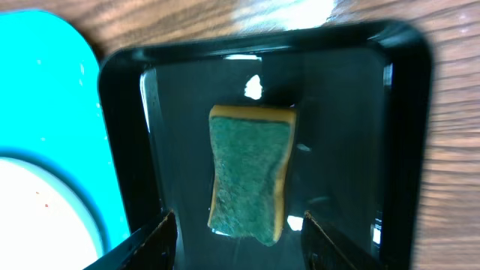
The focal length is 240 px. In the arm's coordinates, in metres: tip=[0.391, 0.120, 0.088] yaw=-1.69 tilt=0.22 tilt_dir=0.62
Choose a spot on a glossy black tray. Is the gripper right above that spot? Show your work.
Glossy black tray: pixel (347, 71)
Spot straight below the gripper: (253, 161)
Offset right in the picture ≈ 0.059 m
Offset up in the picture ≈ 0.057 m
Picture right, in the arm's axes = (cos(yaw), sin(yaw)) = (cos(-1.69), sin(-1.69)) = (-0.119, -0.993)
Picture up, in the arm's axes = (-sin(yaw), cos(yaw)) = (0.993, -0.119)
Move = offset right * picture right + offset up * picture up = 0.059 * (-0.119, -0.993) + 0.057 * (0.993, -0.119) = (0.050, -0.065) m
Target = tip + move = (0.391, 0.120) + (0.050, -0.065) = (0.441, 0.055) m
Length of the move = sqrt(0.050^2 + (-0.065)^2) = 0.082 m
Lined up (within 0.02 m)? 0.082 >= 0.02, so no
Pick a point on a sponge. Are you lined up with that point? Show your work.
Sponge: pixel (252, 130)
Spot straight below the gripper: (253, 161)
Offset right in the picture ≈ -0.001 m
Offset up in the picture ≈ 0.021 m
Picture right, in the arm's axes = (cos(yaw), sin(yaw)) = (cos(-1.69), sin(-1.69)) = (-0.119, -0.993)
Picture up, in the arm's axes = (-sin(yaw), cos(yaw)) = (0.993, -0.119)
Move = offset right * picture right + offset up * picture up = -0.001 * (-0.119, -0.993) + 0.021 * (0.993, -0.119) = (0.021, -0.002) m
Target = tip + move = (0.391, 0.120) + (0.021, -0.002) = (0.412, 0.118) m
Length of the move = sqrt(0.021^2 + (-0.002)^2) = 0.021 m
Lined up (within 0.02 m)? 0.021 >= 0.02, so no
